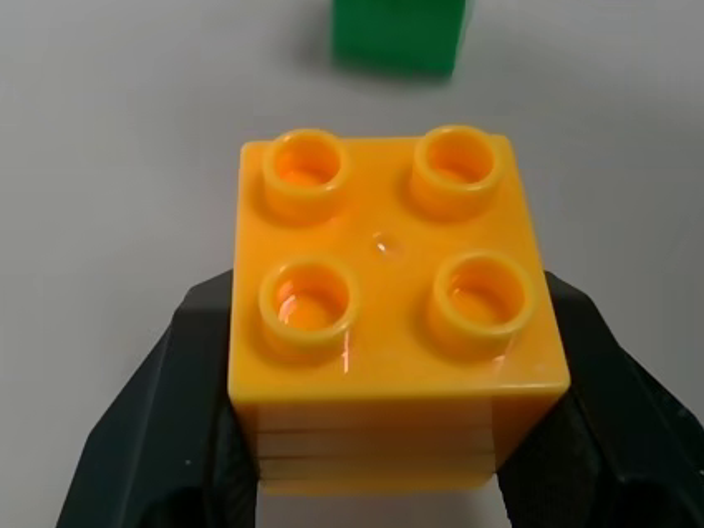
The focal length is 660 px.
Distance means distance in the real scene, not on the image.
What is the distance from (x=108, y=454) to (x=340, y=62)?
12.9 cm

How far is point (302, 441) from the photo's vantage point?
75 millimetres

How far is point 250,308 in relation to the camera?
0.227 ft

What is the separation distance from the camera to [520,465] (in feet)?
0.261

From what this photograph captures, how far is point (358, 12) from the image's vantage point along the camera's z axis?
0.496 feet

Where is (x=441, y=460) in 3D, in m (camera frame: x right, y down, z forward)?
(0.011, 0.025, 0.082)

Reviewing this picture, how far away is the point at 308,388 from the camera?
6.5cm

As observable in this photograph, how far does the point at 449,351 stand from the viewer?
6.8 centimetres

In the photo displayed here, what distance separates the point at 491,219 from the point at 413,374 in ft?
0.072

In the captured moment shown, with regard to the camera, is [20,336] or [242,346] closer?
[242,346]

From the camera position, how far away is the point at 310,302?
7.0 centimetres

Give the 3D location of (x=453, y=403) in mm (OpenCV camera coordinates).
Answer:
(10, 14, 68)

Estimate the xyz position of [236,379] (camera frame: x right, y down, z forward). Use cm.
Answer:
(-1.2, 1.2, 6.6)

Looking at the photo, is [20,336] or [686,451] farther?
[20,336]

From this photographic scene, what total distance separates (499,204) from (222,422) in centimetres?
4.1

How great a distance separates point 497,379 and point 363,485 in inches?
1.22

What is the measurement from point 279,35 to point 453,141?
108mm

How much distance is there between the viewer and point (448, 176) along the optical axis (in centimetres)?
8.1

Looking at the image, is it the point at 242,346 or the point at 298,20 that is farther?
the point at 298,20

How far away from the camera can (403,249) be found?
0.244 ft

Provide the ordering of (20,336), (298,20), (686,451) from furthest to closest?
(298,20), (20,336), (686,451)

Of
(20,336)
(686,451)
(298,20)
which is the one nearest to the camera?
(686,451)
